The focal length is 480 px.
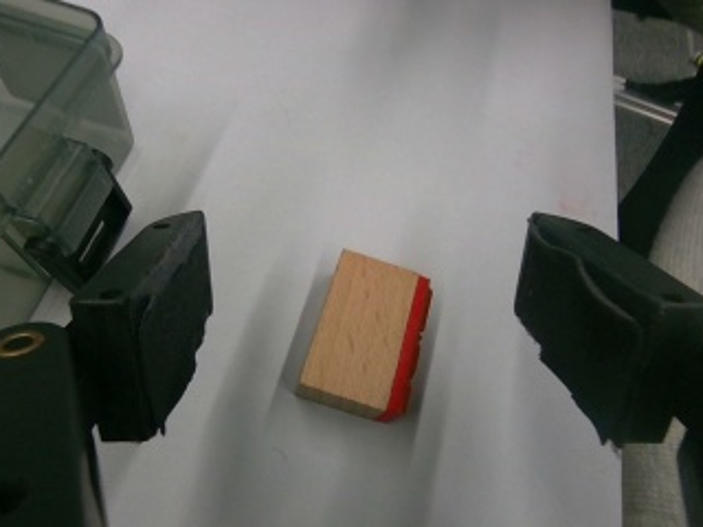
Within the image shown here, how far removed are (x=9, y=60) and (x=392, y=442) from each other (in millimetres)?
140

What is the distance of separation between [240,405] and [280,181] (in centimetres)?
6.6

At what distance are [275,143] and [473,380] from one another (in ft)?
0.300

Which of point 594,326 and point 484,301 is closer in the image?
point 594,326

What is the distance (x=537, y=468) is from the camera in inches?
4.72

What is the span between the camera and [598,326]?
8.0 centimetres

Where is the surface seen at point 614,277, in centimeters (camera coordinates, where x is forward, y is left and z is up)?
(7.8, -4.2, -0.2)

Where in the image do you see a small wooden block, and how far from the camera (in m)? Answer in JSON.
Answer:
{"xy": [365, 337], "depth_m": 0.111}

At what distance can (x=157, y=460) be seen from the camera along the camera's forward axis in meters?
0.105

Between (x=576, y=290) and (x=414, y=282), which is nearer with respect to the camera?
(x=576, y=290)

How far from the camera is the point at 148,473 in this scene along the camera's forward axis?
10.4cm

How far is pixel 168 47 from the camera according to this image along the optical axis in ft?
0.522

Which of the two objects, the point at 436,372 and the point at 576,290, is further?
the point at 436,372

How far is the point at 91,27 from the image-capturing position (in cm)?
10.4

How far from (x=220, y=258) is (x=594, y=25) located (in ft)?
0.622

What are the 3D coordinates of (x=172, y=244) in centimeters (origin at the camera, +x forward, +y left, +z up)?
(8.3, 3.2, 0.3)

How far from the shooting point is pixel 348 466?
0.112 meters

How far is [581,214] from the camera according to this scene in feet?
0.523
